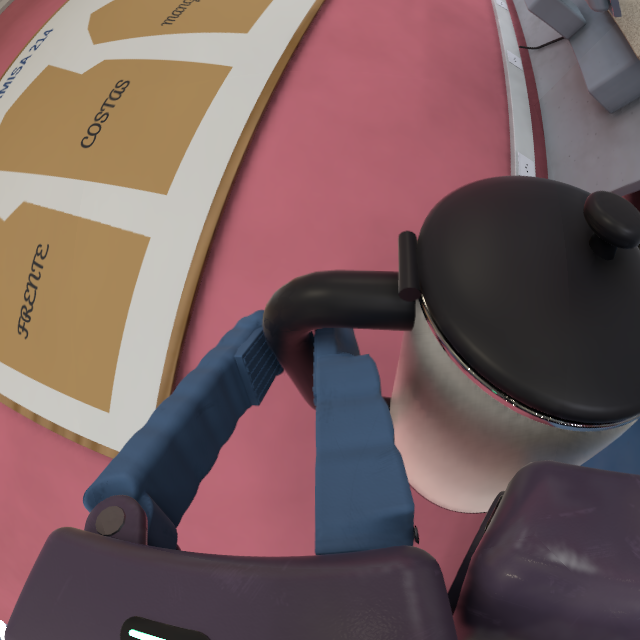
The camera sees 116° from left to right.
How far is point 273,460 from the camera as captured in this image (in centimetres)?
47.1

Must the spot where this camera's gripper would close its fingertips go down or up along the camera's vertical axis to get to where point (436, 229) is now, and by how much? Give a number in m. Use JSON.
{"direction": "up", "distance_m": 0.036}

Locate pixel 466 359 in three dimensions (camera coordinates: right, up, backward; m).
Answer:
(0.041, -0.011, -0.082)

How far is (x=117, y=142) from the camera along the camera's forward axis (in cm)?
42.3

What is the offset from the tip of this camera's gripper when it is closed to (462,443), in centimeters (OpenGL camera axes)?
(5.7, -4.5, 8.4)

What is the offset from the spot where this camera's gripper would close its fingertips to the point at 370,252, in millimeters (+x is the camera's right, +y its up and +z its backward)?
(84, 114, -315)

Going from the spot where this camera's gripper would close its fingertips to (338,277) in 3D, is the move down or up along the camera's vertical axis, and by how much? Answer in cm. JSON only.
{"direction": "up", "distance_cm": 2.0}

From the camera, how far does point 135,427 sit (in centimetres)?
41.8

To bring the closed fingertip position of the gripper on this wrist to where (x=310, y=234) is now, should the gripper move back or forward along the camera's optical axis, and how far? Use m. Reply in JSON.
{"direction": "forward", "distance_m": 0.300}

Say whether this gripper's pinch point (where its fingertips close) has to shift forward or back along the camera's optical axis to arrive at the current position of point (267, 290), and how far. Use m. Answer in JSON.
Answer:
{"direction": "forward", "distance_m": 0.286}

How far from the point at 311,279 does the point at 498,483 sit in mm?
125

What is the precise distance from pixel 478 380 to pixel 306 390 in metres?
0.127

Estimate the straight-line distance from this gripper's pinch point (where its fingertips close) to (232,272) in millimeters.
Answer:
317

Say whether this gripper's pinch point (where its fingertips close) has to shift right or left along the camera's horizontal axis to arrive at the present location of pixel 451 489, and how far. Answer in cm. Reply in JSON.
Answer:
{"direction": "right", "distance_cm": 7.7}

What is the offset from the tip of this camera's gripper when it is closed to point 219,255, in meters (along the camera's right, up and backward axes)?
(-0.155, 0.103, -0.275)

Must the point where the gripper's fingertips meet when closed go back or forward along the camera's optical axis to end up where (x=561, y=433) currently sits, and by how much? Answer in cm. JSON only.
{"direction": "back", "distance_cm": 12.4}

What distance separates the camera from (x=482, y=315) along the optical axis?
0.270ft

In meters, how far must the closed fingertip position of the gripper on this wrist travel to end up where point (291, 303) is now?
0.069

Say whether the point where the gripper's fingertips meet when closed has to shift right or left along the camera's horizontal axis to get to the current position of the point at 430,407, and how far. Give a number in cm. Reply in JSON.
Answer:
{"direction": "right", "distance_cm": 4.5}

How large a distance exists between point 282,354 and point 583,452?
0.138 m
